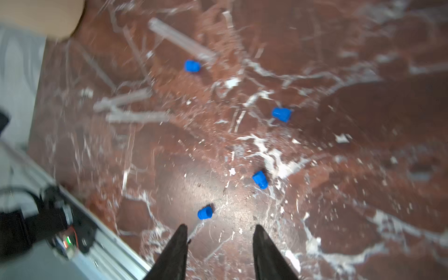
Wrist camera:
> How far would my fingertips travel in a straight line to get to the tiny bright blue plastic stopper at <205, 212>? (Unit: centimeters)
~15.4 centimeters
